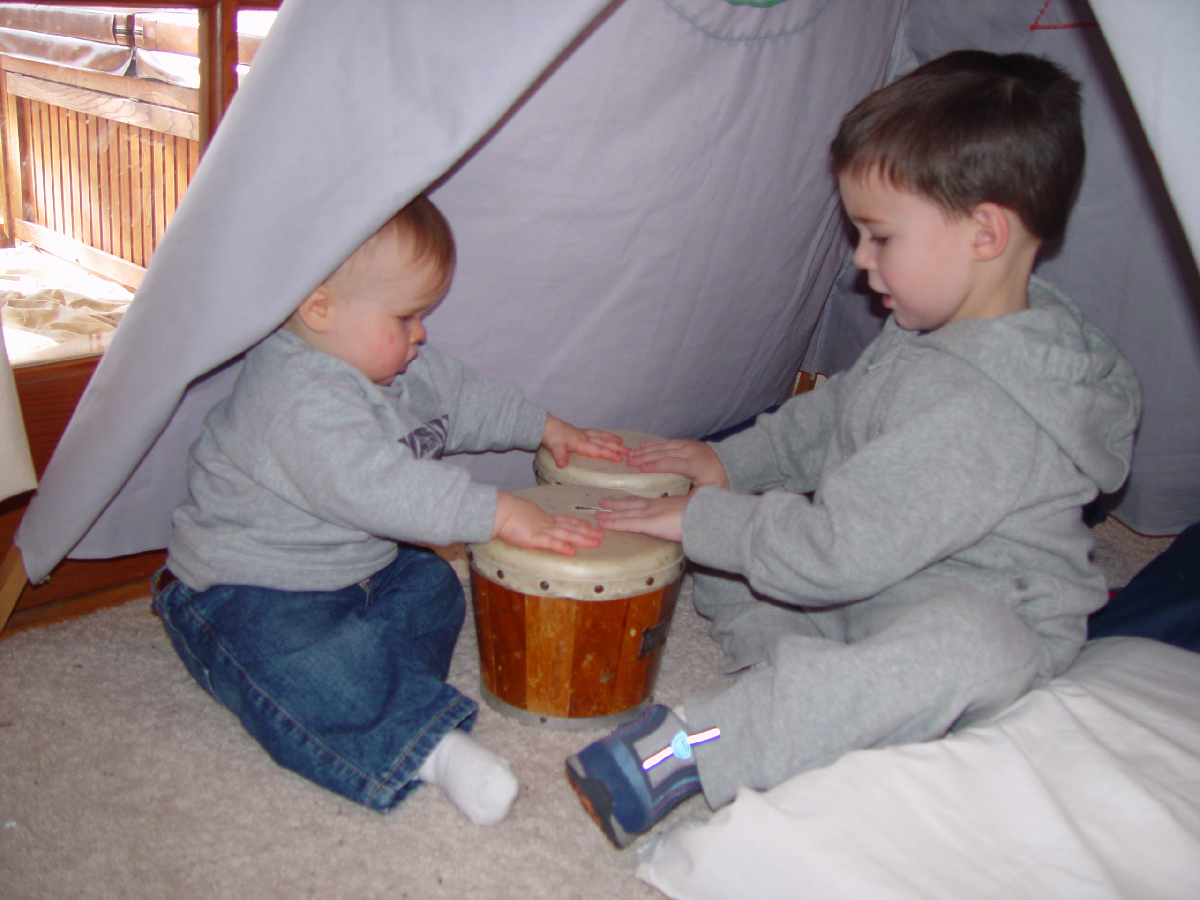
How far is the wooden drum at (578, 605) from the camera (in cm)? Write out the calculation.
Opposite edges: (578, 485), (578, 726)
Real size ~ 23.5 cm
Apparent size = 726 - 485 = 241 px
Focal length ~ 930 px
Distance = focal length * real size / apparent size = 930 * 23.5 / 241 = 90.7 cm
